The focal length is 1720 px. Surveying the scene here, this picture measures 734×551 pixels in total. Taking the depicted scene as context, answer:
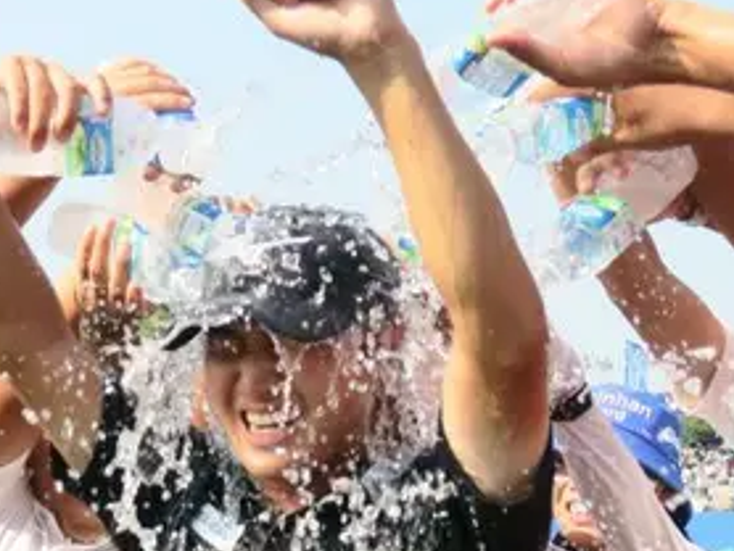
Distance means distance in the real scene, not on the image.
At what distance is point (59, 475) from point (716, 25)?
3.94ft

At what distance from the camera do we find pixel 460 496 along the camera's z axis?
227cm

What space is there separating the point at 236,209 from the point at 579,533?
1346 mm

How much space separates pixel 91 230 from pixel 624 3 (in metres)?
1.19

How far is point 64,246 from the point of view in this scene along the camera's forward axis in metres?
3.16

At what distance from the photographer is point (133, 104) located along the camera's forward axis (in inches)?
105

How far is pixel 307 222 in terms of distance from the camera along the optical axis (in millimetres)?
2660

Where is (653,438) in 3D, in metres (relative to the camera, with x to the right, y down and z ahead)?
(0.66, 0.38, 4.01)

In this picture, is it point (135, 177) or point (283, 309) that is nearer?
point (283, 309)

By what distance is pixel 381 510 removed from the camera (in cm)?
237

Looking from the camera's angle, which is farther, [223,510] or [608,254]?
[608,254]

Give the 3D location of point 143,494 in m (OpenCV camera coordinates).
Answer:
(-0.33, 0.33, 2.52)

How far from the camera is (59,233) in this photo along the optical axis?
126 inches

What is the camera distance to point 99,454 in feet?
8.34

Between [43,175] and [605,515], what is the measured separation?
120 centimetres

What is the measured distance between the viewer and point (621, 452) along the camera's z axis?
3.18 metres

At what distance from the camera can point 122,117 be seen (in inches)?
104

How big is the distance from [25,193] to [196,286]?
399mm

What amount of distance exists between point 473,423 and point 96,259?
100 cm

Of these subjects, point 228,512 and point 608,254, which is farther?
point 608,254

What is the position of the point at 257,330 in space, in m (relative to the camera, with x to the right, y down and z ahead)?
(-0.16, 0.08, 2.49)
